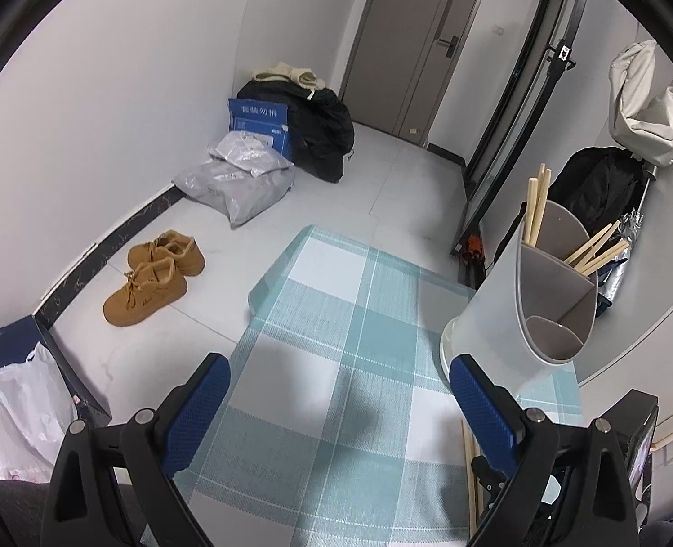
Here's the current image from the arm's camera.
From the lens, the spot at pixel x=127, y=211 is about seventy-three centimetres away.
From the look of it, the spot at pixel x=501, y=164 is one hundred five centimetres from the camera.
The distance from the spot at pixel x=299, y=308 to the spot at pixel x=501, y=164 is one hundred twenty-four centimetres.
In camera coordinates, the spot at pixel x=226, y=410 has a depth of eighteen centimetres.
From the lens, the spot at pixel x=302, y=243 is about thirty-three centimetres away.
Of the spot at pixel x=434, y=246 and the spot at pixel x=299, y=308, nearest the camera position is the spot at pixel x=299, y=308.
